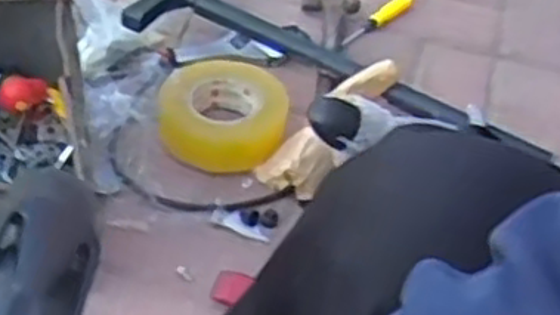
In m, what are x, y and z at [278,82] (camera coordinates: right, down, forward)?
(-0.004, -0.089, 1.097)

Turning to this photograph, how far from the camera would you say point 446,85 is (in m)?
1.198

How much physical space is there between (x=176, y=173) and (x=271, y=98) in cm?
14.5

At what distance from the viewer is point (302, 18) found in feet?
4.119

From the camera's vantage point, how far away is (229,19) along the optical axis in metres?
1.156

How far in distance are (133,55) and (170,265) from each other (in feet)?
0.995

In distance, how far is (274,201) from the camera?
1019 mm

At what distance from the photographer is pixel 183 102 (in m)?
1.041

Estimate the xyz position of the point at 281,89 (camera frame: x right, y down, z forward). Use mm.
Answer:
(-1, -79, 1087)

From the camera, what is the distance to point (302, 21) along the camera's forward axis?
49.41 inches

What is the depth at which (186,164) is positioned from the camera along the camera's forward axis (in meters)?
1.020

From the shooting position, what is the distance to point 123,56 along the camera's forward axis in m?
1.107

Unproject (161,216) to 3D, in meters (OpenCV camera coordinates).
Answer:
(-0.129, 0.064, 0.978)

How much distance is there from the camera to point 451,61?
1.226 m

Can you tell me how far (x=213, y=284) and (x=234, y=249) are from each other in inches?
2.01

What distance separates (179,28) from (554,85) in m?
0.481
